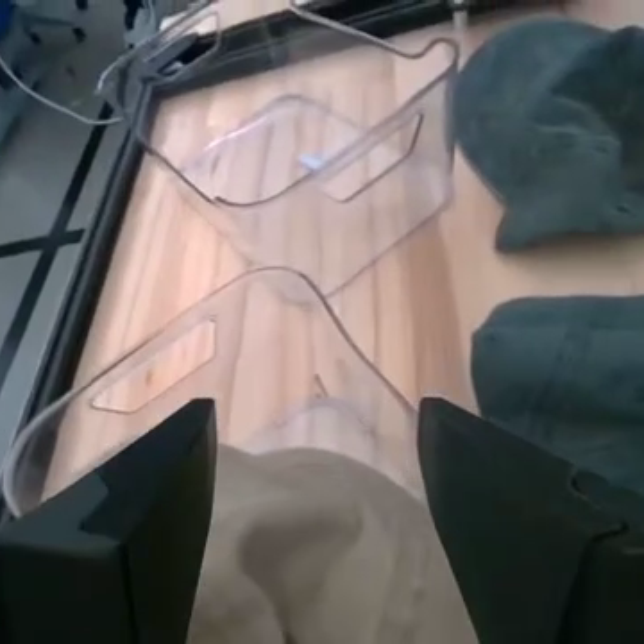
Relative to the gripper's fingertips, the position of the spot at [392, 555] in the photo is lower.
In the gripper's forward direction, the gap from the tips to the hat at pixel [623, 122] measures 282 mm.
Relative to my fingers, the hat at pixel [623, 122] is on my right.
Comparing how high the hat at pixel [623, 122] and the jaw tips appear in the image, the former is higher.
